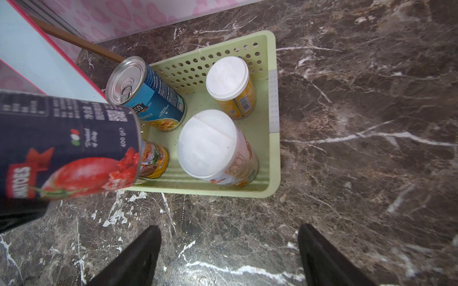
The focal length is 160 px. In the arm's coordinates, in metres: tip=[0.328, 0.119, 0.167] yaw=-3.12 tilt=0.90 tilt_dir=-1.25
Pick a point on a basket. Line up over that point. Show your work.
Basket: pixel (273, 161)
Spot straight below the gripper: (265, 222)
Gap right in the picture ≈ 0.024 m
Gap up in the picture ≈ 0.059 m
Picture right, in the arm's axes = (cos(yaw), sin(yaw)) = (cos(-3.12), sin(-3.12)) = (-1.000, -0.022)
Picture up, in the arm's axes = (-sin(yaw), cos(yaw)) = (0.022, -1.000)
Move = gap right × picture right + gap up × picture up = 0.024 × (-1.000, -0.022) + 0.059 × (0.022, -1.000) = (-0.023, -0.060) m
New position = tip + move = (0.328, 0.119) + (-0.023, -0.060) = (0.305, 0.059) m
Length of the move = √((-0.023)² + (-0.060)²) = 0.064 m
Lined up before moving (within 0.02 m)? 0.064 ≥ 0.02, so no
